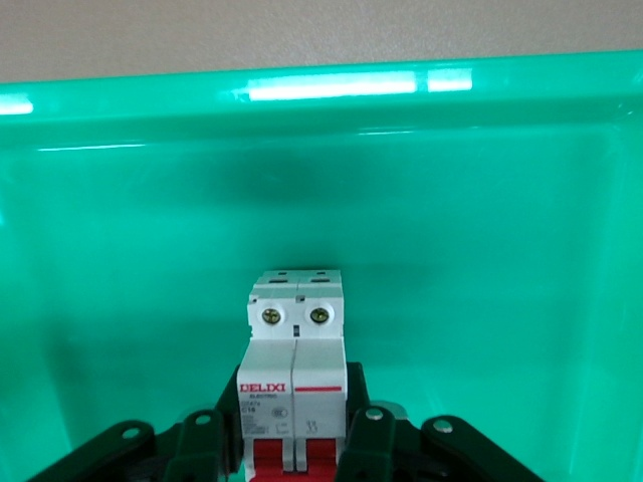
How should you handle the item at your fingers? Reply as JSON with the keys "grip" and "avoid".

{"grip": "hold it firmly but gently by the sides of its casing", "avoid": "pressing on the switch levers or dropping it"}

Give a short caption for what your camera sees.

Circuit breaker between gripper fingers over a green bin

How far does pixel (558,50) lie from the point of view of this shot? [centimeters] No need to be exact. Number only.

16

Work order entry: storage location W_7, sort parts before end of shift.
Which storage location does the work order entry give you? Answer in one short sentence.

The storage location is W_7.

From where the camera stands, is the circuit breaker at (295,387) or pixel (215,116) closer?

circuit breaker at (295,387)

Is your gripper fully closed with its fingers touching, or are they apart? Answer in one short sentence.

My fingers are apart, with an object between them.

